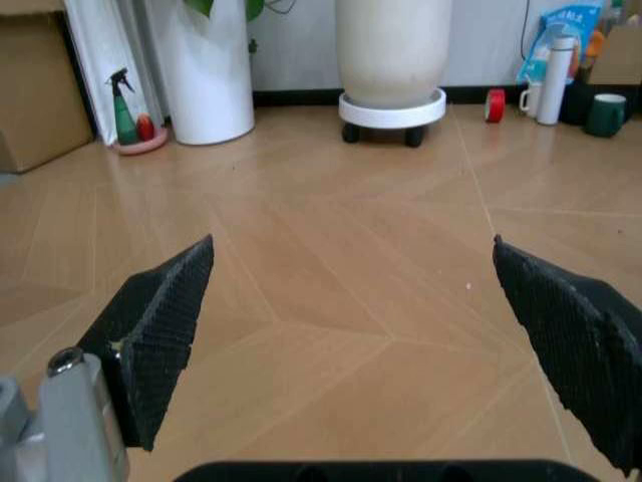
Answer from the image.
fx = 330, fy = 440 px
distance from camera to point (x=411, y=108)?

1083mm

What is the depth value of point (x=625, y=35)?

1039mm

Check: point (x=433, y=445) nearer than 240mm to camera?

nope

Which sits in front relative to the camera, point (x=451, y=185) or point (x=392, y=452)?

point (x=392, y=452)

